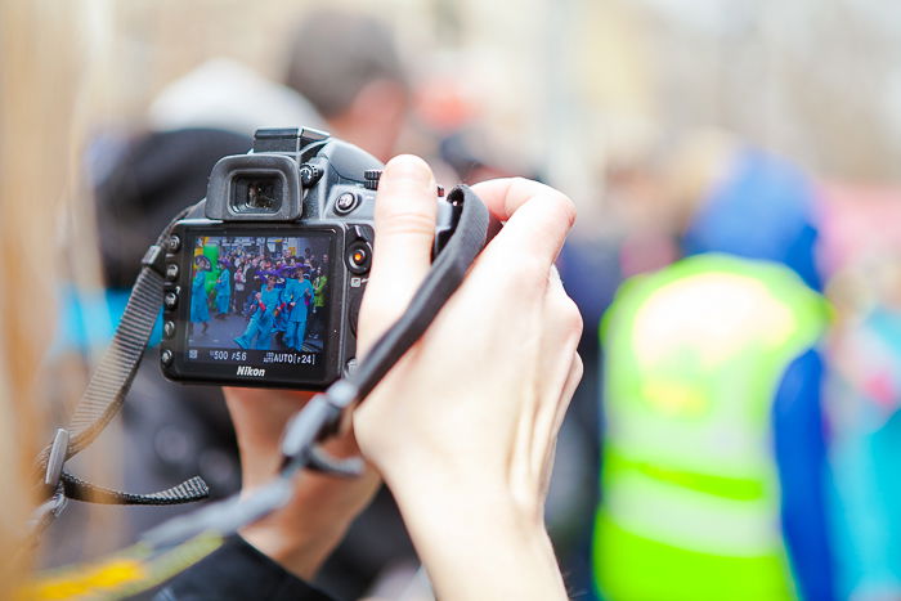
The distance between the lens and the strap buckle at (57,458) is 21.2in.
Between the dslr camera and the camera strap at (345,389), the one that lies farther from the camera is the dslr camera.
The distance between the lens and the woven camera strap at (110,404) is 22.6in.
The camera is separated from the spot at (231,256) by 22.5in.
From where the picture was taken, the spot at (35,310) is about 19.1in away.
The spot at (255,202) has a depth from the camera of 22.8in.
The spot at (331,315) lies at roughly 21.8in from the camera.
